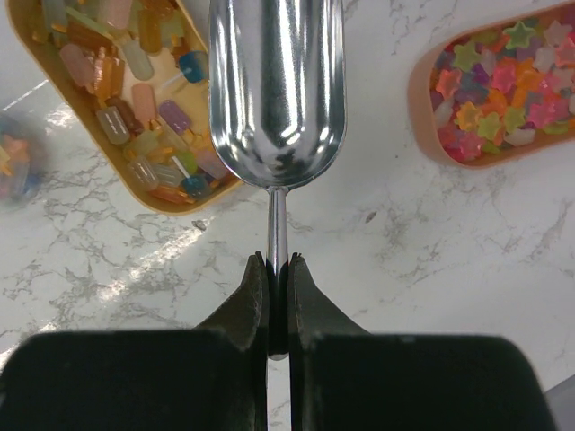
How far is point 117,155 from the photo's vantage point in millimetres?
256

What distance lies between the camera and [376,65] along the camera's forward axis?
290 mm

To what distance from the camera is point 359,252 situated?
0.322 metres

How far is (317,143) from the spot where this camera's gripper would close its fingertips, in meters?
0.053

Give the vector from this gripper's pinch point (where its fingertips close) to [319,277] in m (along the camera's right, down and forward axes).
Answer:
(0.033, 0.035, 0.174)

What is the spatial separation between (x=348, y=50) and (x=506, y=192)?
0.195 meters

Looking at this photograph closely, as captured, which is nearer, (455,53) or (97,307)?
(455,53)

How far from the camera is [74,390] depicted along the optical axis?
31 mm

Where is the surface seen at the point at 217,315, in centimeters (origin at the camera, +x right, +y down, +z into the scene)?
(-1.7, 2.4, 8.6)

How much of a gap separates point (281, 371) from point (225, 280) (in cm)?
10.8

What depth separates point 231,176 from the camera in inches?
10.73

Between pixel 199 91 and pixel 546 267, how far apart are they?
366 mm

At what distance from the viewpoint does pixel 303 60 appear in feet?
0.426

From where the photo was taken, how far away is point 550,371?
37.2 cm

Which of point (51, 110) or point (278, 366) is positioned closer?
point (51, 110)

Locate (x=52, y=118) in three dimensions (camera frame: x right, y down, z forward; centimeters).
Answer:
(-18.3, -7.7, 27.3)

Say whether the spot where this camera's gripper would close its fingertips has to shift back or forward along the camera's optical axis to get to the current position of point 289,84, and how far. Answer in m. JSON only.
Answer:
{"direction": "back", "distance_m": 0.019}

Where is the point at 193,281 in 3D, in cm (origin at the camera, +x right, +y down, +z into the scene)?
(-8.2, 5.8, 31.2)

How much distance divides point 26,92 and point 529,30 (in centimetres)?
39.4

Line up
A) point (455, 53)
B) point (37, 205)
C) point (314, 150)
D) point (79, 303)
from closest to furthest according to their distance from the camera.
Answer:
point (314, 150), point (455, 53), point (37, 205), point (79, 303)

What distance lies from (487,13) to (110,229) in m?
0.364

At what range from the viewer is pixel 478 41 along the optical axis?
0.266m

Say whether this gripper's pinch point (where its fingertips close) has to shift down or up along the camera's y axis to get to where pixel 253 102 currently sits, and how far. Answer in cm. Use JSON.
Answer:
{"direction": "up", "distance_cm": 6.3}

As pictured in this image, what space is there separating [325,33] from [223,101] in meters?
0.047

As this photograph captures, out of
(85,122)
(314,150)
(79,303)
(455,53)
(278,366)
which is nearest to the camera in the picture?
(314,150)

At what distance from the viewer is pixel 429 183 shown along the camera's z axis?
1.034 ft

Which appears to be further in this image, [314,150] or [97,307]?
[97,307]
